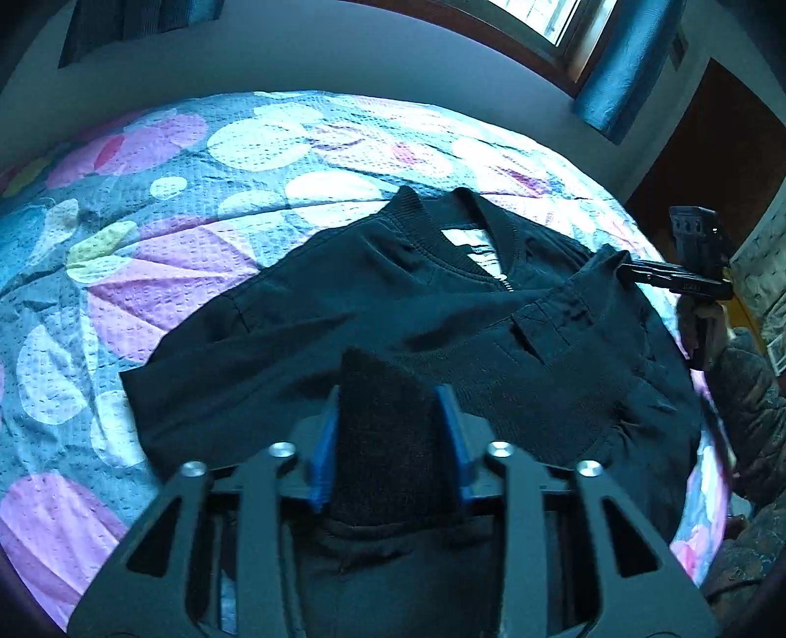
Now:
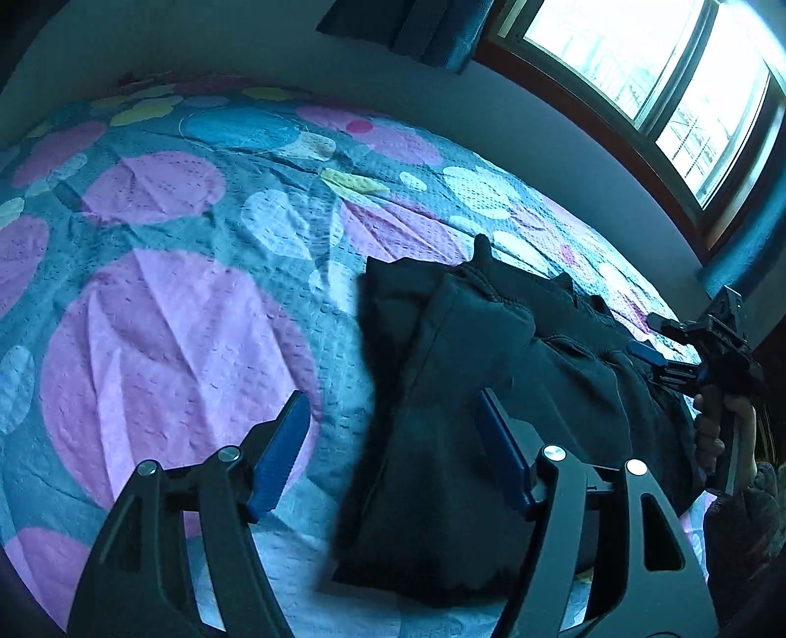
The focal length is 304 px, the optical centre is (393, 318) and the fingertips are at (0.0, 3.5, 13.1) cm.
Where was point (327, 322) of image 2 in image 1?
[127, 490]
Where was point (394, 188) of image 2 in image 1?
[143, 217]
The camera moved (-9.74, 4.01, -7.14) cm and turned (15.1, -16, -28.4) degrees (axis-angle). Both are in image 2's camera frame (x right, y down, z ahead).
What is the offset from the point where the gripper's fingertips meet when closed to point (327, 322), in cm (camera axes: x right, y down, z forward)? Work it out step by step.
Match in image 1: (127, 490)
Lens distortion: too large to triangulate
Depth: about 18.0 cm
Right of the camera = (x - centre x) * depth / focal length = (327 - 393) * 18.0 / 304 = -3.9 cm
Down from the camera = (y - centre y) * depth / focal length = (322 - 318) * 18.0 / 304 = 0.2 cm
Offset = (right, down, depth) - fingertips = (-3.9, 0.2, 18.0) - (0.0, 3.5, 13.1) = (-3.9, -3.3, 4.9) cm
Would closing now pinch that exact spot? no
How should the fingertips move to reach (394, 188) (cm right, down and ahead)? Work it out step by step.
Match in image 1: (143, 217)
Lens distortion: too large to triangulate
Depth: about 31.8 cm
Right of the camera: about 0.1 cm
Down from the camera: about -14.5 cm
Offset = (right, down, depth) - fingertips = (0.1, -14.5, 31.8) - (0.0, 3.5, 13.1) = (0.1, -18.0, 18.7) cm
Would closing now pinch that exact spot? no
